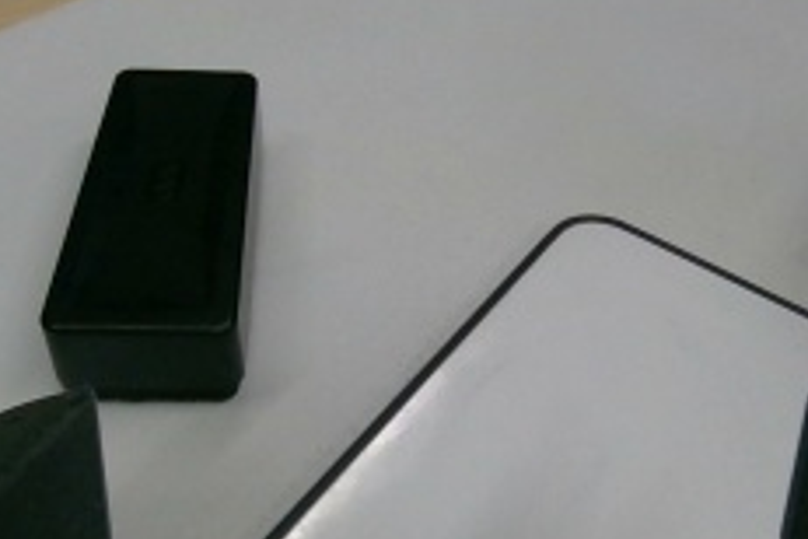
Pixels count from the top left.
The photo shows the board @ (x=613, y=533), relative to the block @ (x=155, y=218), on the right.
the on-screen vertical direction for getting the block @ (x=155, y=218) to the board @ (x=613, y=533) is down
